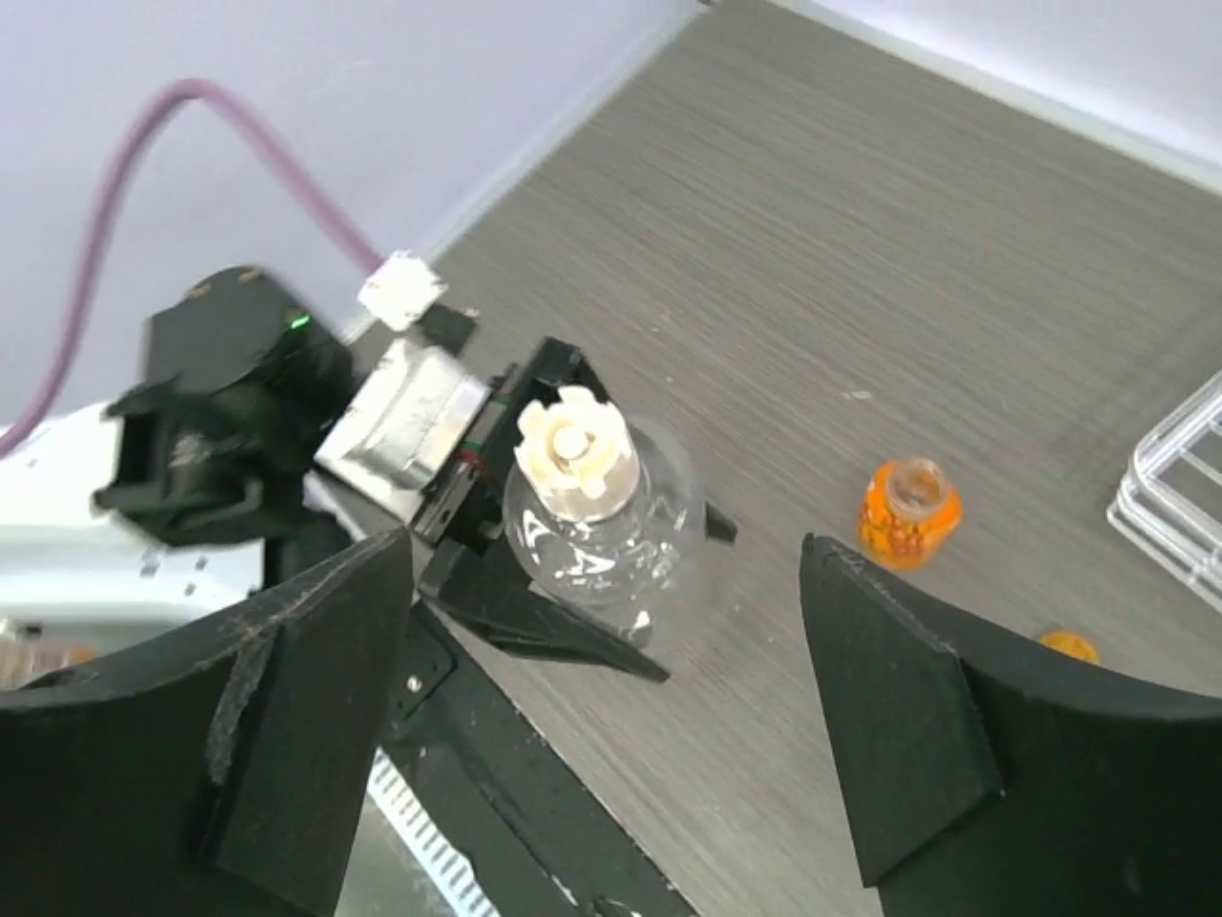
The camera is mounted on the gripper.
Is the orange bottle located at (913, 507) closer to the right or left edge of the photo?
right

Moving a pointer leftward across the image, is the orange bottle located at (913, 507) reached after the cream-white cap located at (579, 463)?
no

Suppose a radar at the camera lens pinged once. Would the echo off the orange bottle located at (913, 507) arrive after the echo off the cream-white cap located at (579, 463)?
yes

